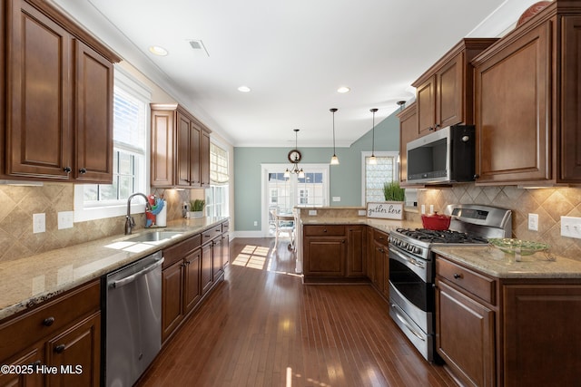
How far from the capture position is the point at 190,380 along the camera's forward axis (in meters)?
1.84

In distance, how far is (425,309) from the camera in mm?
2047

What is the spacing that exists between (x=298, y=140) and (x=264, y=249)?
3.16 metres

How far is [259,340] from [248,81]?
9.86 feet

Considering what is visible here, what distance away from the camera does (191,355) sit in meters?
2.12

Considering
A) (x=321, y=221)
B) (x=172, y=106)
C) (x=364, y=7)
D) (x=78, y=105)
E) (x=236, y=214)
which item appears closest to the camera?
(x=78, y=105)

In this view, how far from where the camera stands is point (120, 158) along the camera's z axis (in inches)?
107

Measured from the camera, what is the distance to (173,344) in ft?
7.42

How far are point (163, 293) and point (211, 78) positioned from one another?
2592mm

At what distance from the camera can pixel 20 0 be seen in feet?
4.27

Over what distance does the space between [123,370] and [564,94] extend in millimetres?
2920

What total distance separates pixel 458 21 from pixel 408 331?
8.84ft

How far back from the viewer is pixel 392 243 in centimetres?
266

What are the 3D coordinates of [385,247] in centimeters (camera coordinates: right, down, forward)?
(108, 62, 303)

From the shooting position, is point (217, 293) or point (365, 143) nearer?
point (217, 293)

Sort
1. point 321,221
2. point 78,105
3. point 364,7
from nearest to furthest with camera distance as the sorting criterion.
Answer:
point 78,105
point 364,7
point 321,221

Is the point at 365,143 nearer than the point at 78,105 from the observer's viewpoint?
No

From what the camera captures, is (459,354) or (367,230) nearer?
(459,354)

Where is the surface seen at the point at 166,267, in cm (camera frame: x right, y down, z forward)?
(-100, 60, 214)

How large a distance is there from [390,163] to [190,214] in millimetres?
6024

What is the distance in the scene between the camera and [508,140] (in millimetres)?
1744

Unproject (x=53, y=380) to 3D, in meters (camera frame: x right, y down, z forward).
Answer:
(-1.01, 0.79, 1.13)

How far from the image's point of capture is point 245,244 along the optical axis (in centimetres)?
650
